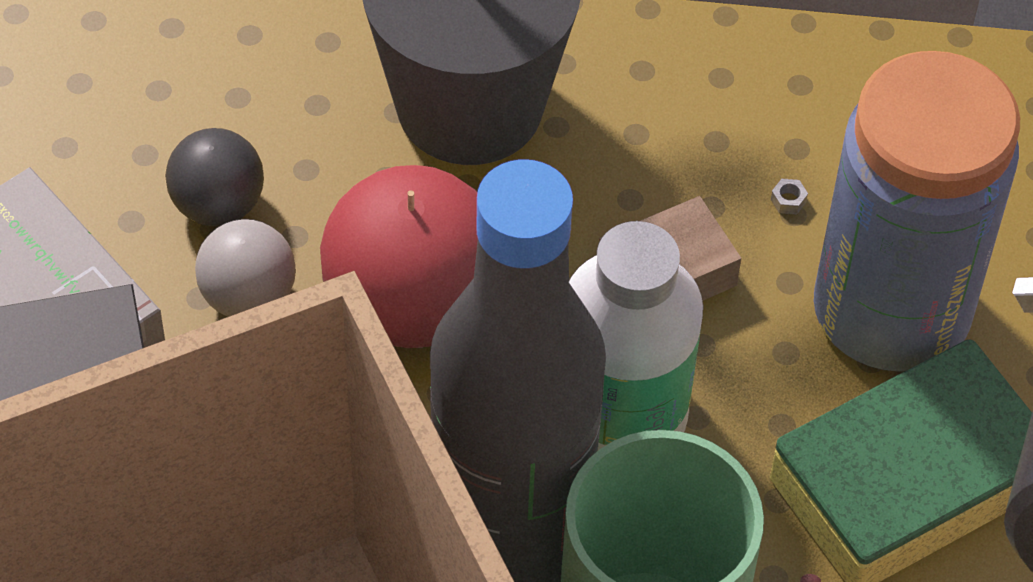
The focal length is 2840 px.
- closer: the bottle at (520, 370) or the ball at (214, 176): the bottle
- camera-nearest of pixel (512, 343) and the nut at (789, 188): pixel (512, 343)
- nearer of the jar at (916, 208) and pixel (995, 69): the jar at (916, 208)
- distance camera to pixel (846, 156): 1.05 meters
- pixel (646, 309) z distance from camera: 1.03 meters
- Euclidean distance the nut at (789, 188) to the bottle at (520, 370): 0.27 meters
- camera range to pixel (261, 275): 1.11 meters
